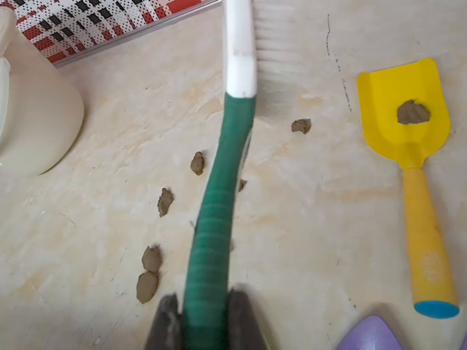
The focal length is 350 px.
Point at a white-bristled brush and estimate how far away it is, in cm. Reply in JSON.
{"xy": [238, 21], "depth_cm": 13.0}
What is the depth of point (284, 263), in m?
0.315
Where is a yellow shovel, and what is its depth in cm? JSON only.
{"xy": [402, 140], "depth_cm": 31.6}
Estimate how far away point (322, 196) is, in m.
0.330
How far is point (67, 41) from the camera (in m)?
0.785
